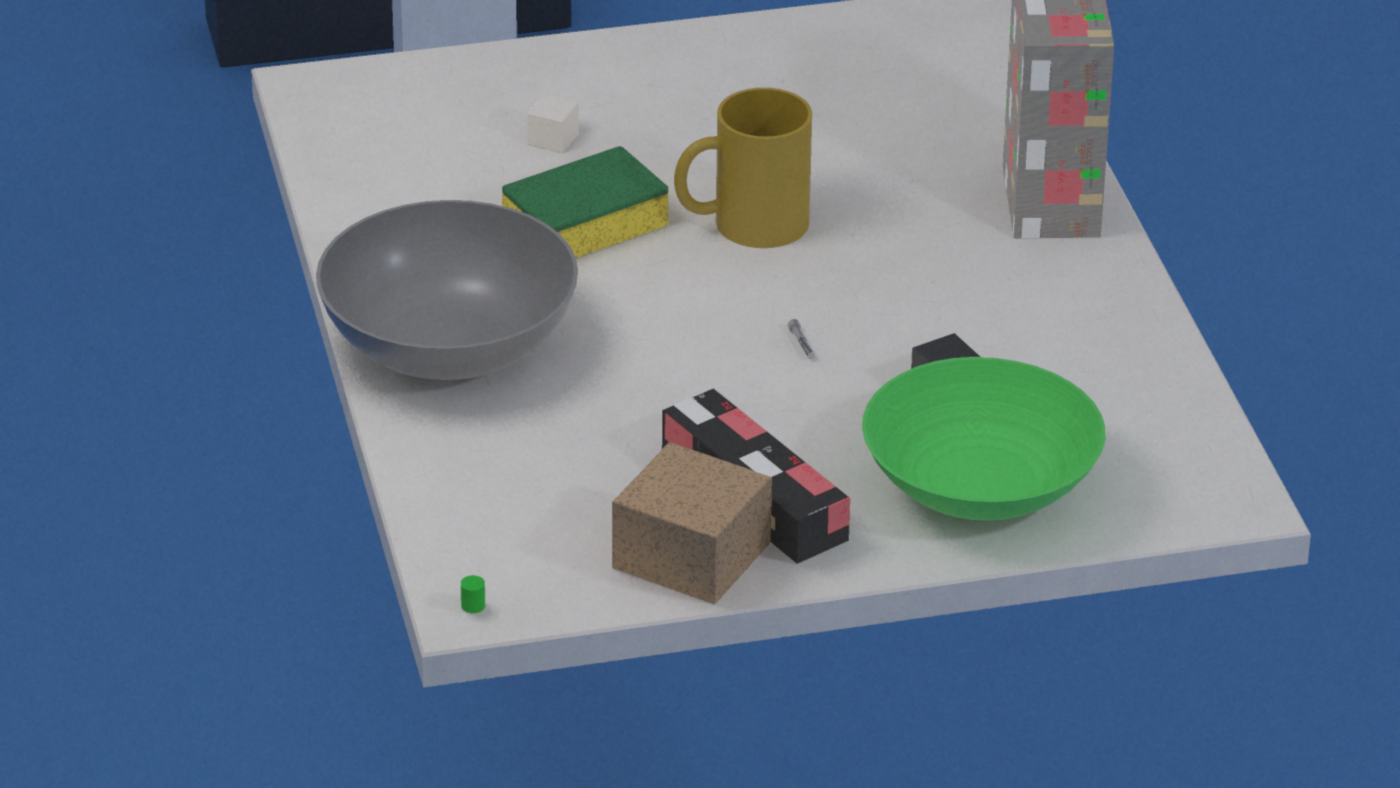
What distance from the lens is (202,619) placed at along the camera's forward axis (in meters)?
4.346

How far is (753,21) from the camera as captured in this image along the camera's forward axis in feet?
12.721

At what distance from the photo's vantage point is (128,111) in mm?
5039

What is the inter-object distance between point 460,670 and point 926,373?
0.422 m

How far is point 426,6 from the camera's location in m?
4.781

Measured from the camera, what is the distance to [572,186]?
3.613 m

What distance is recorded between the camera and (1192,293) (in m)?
4.782

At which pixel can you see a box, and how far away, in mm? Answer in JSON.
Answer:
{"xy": [1057, 117], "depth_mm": 3561}

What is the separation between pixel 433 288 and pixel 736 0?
1.738 metres

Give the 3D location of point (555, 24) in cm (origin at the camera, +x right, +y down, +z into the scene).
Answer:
(-15.7, -40.2, 517.0)

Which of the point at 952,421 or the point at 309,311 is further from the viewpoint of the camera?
the point at 309,311

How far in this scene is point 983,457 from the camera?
11.131ft

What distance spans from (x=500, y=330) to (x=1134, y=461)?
1.583 ft

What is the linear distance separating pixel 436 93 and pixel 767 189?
1.123 feet

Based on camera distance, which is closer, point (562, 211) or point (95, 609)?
point (562, 211)

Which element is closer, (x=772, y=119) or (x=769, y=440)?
(x=769, y=440)

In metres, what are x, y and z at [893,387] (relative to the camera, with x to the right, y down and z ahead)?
(0.138, -0.005, 3.391)

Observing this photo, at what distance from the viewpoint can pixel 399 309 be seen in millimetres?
3531
